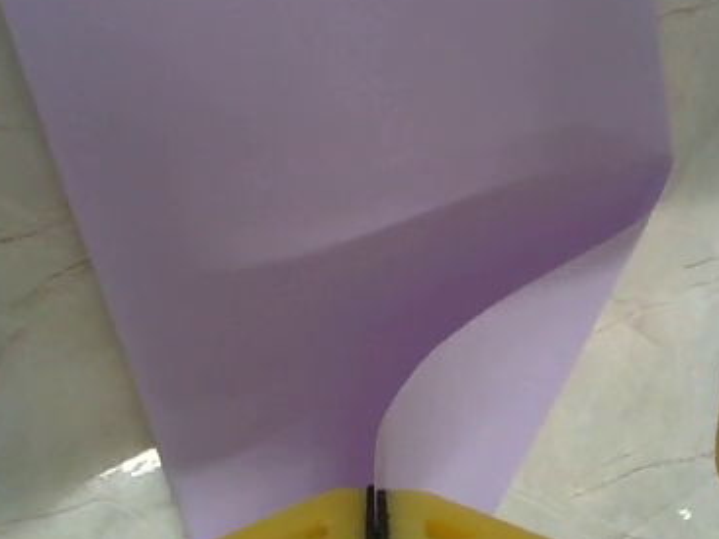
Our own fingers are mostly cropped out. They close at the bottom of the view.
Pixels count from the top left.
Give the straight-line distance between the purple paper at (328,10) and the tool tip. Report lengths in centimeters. 6.8
